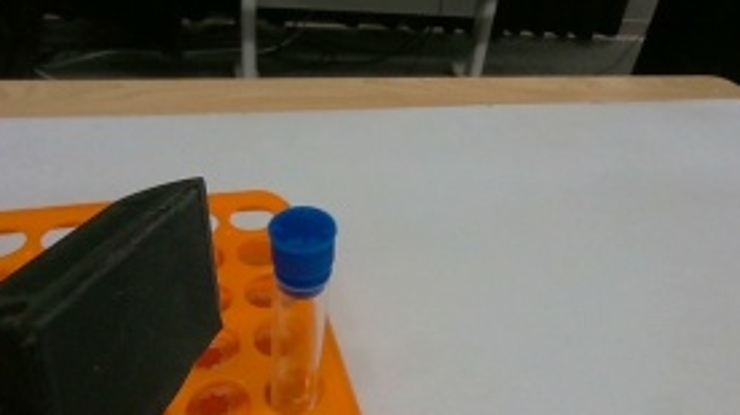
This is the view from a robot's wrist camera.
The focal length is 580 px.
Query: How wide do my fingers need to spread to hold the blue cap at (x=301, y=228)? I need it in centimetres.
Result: 1.5 centimetres
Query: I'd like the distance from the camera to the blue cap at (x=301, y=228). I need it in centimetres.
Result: 14.4 centimetres
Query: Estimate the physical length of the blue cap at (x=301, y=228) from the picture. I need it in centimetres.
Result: 2.2 centimetres
